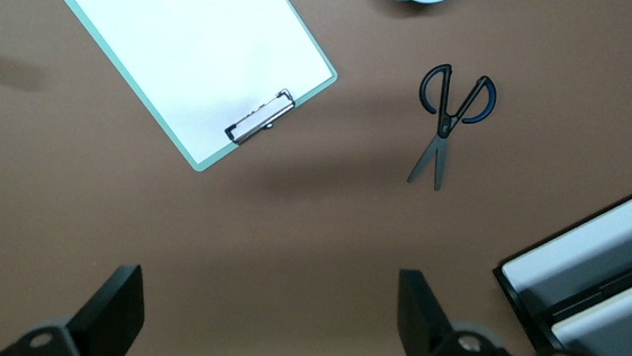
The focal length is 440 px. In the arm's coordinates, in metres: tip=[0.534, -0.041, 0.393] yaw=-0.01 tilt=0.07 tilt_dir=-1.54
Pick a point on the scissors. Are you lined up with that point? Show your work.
Scissors: pixel (436, 150)
Spot straight below the gripper: (290, 111)
Gap right in the picture: about 0.189 m
Gap up in the picture: about -0.053 m
Picture right, in the arm's axes = (cos(yaw), sin(yaw)) = (cos(-0.01), sin(-0.01)) = (1.000, -0.010)
Picture up, in the arm's axes = (-sin(yaw), cos(yaw)) = (0.010, 1.000)
Move = gap right * picture right + gap up * picture up = 0.189 * (1.000, -0.010) + (-0.053) * (0.010, 1.000) = (0.188, -0.055) m
Goal = tip + move = (0.534, -0.041) + (0.188, -0.055) = (0.722, -0.096) m
Length of the move = sqrt(0.188^2 + (-0.055)^2) = 0.196 m
Lined up (within 0.02 m)? 0.196 >= 0.02, so no
